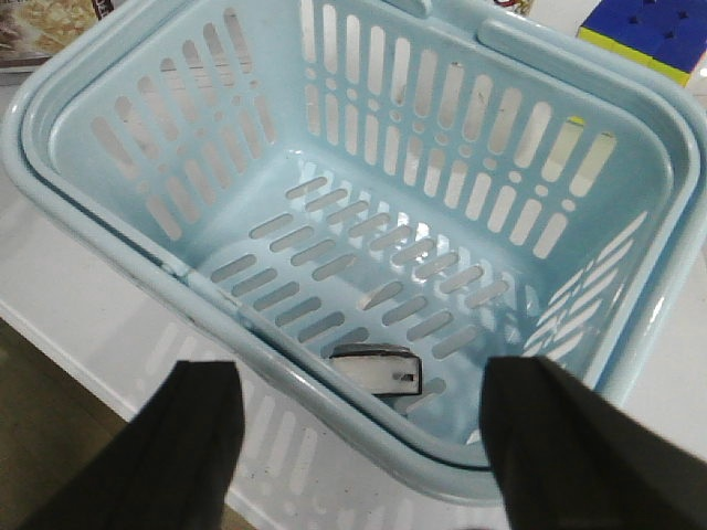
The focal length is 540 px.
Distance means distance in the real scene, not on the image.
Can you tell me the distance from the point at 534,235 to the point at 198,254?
0.257 metres

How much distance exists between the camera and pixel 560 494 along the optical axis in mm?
76

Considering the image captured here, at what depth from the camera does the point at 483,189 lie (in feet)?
1.279

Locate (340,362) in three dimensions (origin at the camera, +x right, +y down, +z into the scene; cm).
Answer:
(-0.6, 6.8, 33.6)

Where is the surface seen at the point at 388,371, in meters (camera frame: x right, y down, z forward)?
(0.024, 0.075, 0.342)

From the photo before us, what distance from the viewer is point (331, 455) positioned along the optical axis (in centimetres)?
37.1

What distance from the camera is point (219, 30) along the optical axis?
1.161 feet

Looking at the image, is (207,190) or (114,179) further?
(207,190)

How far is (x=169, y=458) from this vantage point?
8.1 centimetres

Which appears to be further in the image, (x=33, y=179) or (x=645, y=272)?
(x=33, y=179)

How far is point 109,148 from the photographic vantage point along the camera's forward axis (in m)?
0.325

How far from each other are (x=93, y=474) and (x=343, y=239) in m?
0.368

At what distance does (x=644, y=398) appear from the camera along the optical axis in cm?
38.4

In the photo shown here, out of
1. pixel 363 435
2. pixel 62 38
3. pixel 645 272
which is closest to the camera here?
pixel 363 435

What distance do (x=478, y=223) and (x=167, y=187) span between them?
232mm

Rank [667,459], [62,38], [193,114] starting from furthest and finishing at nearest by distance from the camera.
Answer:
[62,38]
[193,114]
[667,459]

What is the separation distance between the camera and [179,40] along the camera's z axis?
33.2 cm

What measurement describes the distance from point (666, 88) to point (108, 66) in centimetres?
29.3

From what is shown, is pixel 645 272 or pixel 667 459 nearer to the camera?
pixel 667 459

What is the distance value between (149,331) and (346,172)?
204 mm

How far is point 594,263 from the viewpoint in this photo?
322 millimetres

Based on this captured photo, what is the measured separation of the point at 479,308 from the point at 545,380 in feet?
1.034

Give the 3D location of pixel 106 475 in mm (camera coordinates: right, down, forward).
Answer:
(-34, 31, 77)
